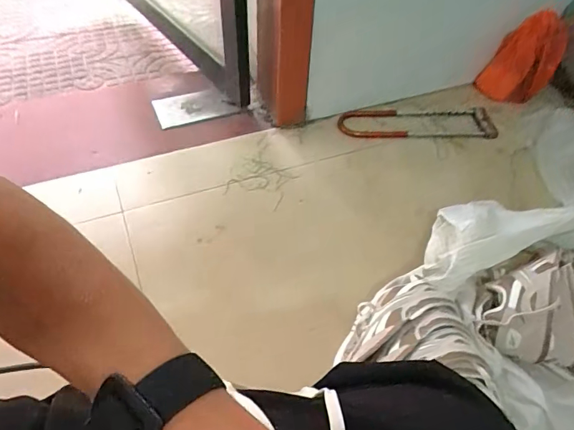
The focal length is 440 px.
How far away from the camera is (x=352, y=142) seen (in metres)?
1.080

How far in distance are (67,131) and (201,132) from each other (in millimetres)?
349

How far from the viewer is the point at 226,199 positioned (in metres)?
0.959

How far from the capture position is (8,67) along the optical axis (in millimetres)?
1347

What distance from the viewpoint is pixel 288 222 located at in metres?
0.921

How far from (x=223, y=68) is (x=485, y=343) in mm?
913

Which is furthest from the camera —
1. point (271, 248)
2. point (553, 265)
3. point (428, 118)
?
point (428, 118)

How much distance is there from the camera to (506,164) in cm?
105.6

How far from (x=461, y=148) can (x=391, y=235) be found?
13.20 inches

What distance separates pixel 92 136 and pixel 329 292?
713 mm

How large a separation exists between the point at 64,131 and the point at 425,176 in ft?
2.951

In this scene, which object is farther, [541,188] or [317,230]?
[541,188]

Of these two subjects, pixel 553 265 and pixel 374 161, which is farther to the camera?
pixel 374 161

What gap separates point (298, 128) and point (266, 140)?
9.5cm

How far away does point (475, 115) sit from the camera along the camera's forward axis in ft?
3.625

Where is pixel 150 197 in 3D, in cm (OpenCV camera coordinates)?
(-29.3, -3.8, 94.9)

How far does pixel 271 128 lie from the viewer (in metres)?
1.093

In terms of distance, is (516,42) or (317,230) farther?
(516,42)

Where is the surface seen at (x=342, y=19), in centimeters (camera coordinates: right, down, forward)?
(12.4, -44.2, 99.5)

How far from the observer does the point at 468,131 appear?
108.9 centimetres

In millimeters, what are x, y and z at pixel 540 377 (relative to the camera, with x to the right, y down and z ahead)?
(402, 258, 700)

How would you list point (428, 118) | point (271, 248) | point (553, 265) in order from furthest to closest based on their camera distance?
point (428, 118) > point (271, 248) > point (553, 265)

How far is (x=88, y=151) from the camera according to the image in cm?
108.5
